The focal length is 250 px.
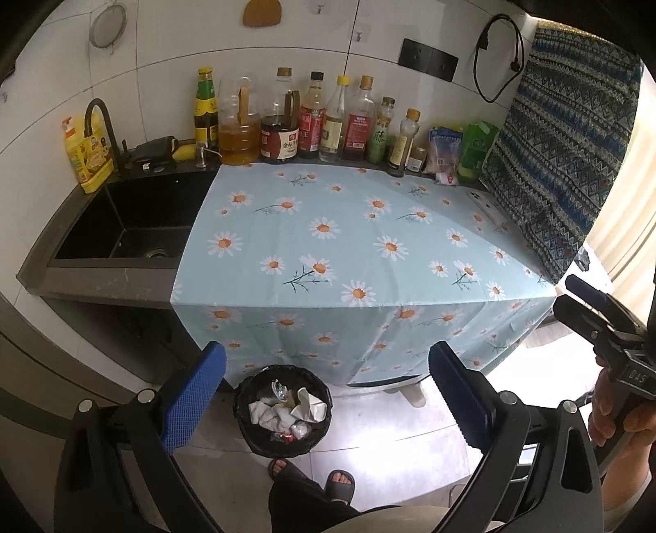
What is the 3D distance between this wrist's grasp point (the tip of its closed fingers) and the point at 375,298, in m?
0.269

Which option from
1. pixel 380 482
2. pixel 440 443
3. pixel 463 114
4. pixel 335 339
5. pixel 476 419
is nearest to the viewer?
pixel 476 419

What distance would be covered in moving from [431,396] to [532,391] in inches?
32.83

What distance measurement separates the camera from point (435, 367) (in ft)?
0.332

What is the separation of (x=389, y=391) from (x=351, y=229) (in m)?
0.958

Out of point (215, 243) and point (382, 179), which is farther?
point (382, 179)

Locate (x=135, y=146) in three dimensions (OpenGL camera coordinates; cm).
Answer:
(-62.4, 41.1, -55.5)

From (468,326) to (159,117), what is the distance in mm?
997

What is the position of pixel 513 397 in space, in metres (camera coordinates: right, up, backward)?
(0.064, -0.043, -0.063)

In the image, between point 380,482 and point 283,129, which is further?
point 380,482

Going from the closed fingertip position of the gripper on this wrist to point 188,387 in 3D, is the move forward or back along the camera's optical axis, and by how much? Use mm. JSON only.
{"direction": "back", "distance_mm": 55}

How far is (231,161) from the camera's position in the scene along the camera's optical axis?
57.8cm

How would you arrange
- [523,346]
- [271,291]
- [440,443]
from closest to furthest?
[271,291], [440,443], [523,346]

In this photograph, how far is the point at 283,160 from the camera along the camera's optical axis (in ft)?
1.980

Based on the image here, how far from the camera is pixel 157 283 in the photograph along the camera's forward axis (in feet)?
1.135

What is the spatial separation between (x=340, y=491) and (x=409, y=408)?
52.9 centimetres

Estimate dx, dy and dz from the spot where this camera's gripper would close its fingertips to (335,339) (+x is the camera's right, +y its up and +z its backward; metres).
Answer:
(0.012, -0.088, -0.336)

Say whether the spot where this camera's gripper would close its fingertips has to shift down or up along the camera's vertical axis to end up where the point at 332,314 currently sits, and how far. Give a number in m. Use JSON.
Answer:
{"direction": "down", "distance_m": 0.027}

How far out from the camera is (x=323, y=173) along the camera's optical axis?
60.3 cm

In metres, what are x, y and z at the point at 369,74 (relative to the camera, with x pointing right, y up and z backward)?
(0.106, 0.528, -0.512)

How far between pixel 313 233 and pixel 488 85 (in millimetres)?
714

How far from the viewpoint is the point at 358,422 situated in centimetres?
101.9

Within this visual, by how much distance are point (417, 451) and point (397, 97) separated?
4.629ft

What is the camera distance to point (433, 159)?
2.159 ft

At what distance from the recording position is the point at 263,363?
1.931 feet

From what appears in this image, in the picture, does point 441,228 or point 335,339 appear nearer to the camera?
point 335,339

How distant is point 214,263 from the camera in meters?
0.386
